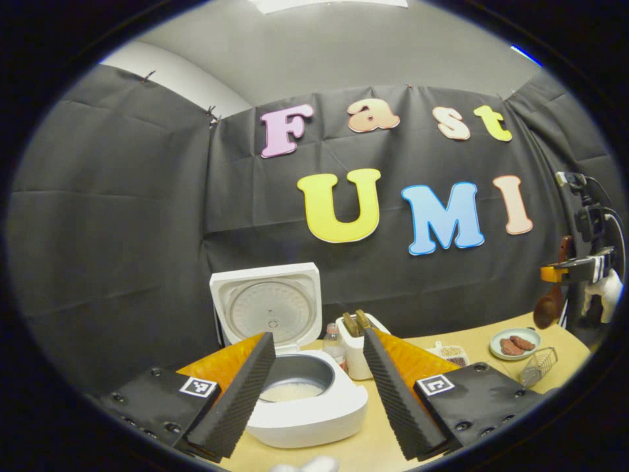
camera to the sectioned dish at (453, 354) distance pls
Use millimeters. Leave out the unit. 463
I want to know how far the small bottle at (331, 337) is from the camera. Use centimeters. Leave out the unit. 54.2
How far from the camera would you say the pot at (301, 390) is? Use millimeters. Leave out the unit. 438
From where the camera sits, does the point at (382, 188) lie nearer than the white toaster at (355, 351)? no
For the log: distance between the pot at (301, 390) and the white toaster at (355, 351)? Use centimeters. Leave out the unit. 20.8
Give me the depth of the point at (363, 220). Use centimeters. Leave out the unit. 87.0
